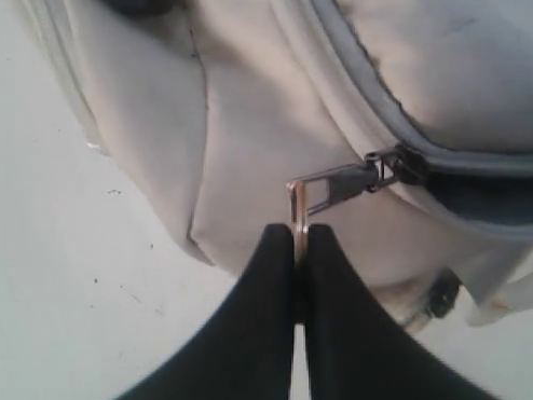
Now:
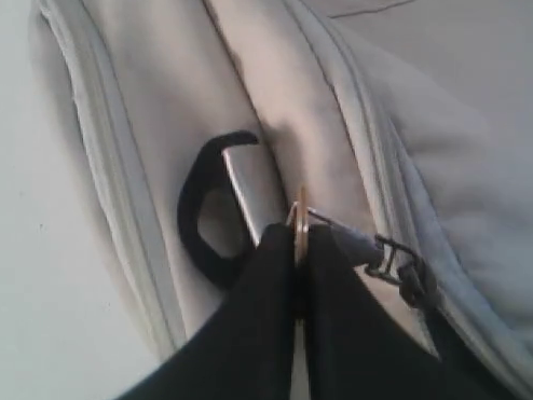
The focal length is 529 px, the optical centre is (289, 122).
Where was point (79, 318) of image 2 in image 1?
[18, 165]
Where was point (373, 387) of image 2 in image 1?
on the gripper
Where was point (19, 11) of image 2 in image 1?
out of view
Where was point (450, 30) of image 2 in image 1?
out of view
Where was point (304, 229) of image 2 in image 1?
on the gripper
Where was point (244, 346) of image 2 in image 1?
on the gripper
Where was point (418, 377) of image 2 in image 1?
on the gripper
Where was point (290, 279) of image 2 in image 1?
on the gripper
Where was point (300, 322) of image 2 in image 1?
on the gripper
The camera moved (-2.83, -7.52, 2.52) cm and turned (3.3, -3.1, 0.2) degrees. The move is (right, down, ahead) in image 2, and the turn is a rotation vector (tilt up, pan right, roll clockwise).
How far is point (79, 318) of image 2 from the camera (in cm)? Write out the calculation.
Match in image 1: (18, 165)
Lens distortion: small
Without the rotation = (18, 165) rotated by (-3.3, 3.1, -0.2) degrees = (52, 195)
Disparity in y = 195 - 318 = -123 px
Pixels from centre = 195 - 122 = 73 px
Depth = (focal length * move down - pixels from centre * move ahead) / disparity = (529 * (-7.52) - 73 * 2.52) / (-123) = (-3978.08 - 183.96) / (-123) = -4162.04 / (-123) = 33.8 cm
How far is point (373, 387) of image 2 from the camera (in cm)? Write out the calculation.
Match in image 1: it moves with the camera, so can't triangulate
Depth by eye ~ 6.2 cm
